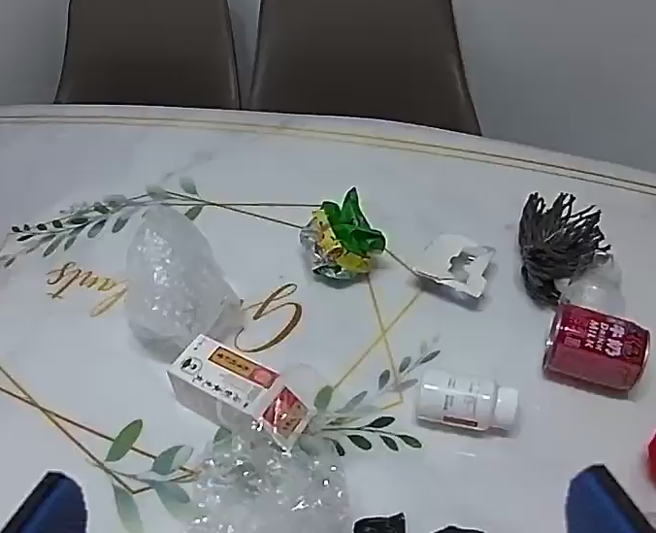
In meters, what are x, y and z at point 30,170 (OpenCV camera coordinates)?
(-0.456, -0.154, 0.831)

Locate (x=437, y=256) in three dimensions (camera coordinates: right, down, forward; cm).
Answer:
(11.2, -1.1, 60.9)

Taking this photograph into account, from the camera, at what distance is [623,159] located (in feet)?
4.269

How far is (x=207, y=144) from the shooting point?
84.3 centimetres

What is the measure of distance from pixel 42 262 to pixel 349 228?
0.382m

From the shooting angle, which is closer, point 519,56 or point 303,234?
point 303,234

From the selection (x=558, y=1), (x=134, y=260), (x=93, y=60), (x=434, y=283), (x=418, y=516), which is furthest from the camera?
(x=93, y=60)

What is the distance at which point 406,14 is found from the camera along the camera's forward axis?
1153 millimetres

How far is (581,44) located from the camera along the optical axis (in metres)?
1.152

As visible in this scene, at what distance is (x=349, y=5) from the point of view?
1.148 m

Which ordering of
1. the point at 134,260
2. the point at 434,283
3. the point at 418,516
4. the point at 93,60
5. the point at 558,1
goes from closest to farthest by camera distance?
the point at 418,516 → the point at 134,260 → the point at 434,283 → the point at 558,1 → the point at 93,60

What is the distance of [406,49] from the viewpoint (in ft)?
3.880

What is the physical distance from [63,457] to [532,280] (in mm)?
481

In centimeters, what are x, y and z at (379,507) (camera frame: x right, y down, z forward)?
(4.1, 18.9, 44.2)

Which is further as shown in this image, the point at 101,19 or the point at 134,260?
the point at 101,19

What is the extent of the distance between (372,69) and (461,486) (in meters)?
0.951

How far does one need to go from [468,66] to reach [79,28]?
88.1 cm

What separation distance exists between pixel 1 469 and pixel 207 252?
0.953ft

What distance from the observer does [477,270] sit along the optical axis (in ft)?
1.945

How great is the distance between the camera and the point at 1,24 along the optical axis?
42.02 inches

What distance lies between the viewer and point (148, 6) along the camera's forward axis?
3.832 feet

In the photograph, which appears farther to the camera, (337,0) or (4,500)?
(337,0)

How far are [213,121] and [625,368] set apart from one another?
0.682 metres
